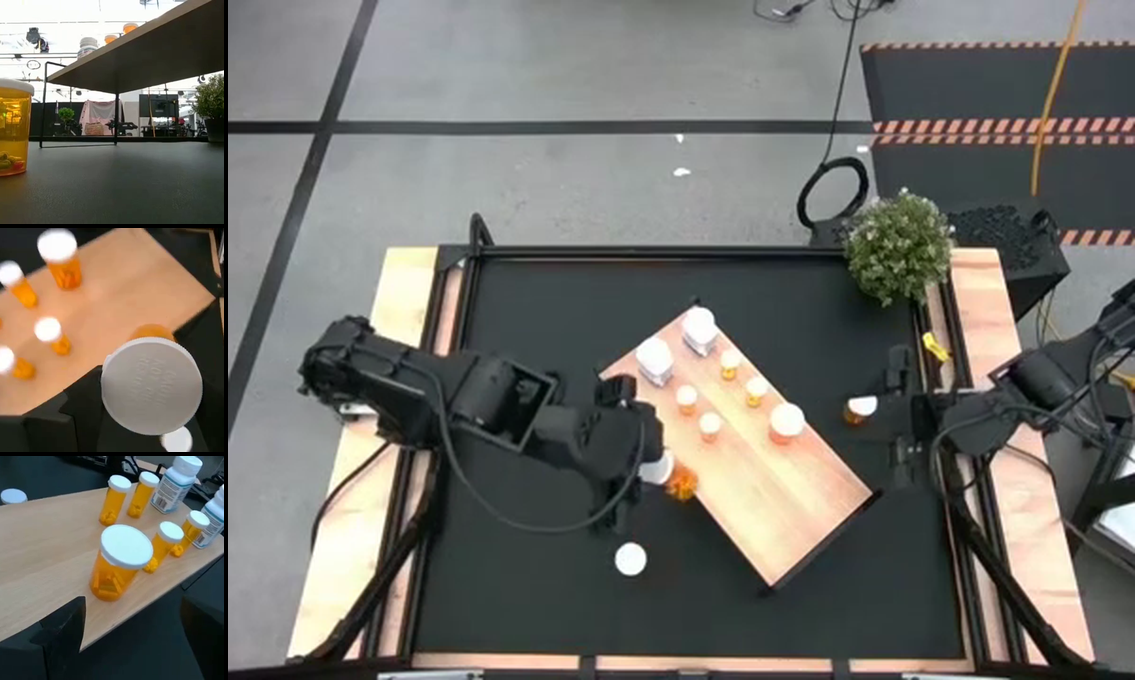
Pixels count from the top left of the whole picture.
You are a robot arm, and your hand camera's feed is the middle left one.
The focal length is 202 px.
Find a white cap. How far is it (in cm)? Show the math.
Pixel: (152, 383)
Endpoints: (151, 337), (151, 434)
Size in the image = 434 - 337 = 97 px
True size ≈ 4.4 cm
Depth = focal length * true size / size in the image = 202 * 4.4 / 97 = 9.2 cm
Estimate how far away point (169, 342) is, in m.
0.084
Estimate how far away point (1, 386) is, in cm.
24.2
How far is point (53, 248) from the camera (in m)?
0.235
